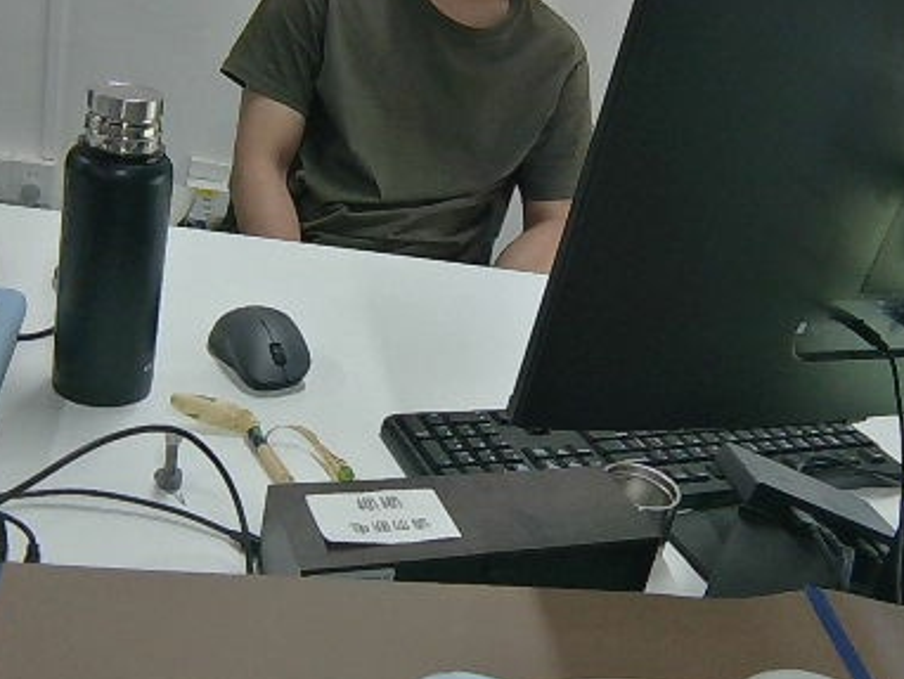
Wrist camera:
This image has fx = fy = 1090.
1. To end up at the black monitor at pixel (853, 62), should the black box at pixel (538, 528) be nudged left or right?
Right
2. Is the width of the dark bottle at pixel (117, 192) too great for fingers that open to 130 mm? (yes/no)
No
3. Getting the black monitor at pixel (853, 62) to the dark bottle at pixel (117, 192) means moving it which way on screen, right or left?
Left
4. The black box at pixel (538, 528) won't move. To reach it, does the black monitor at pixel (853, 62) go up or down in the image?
Down
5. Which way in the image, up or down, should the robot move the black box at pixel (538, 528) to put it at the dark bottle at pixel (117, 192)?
Up
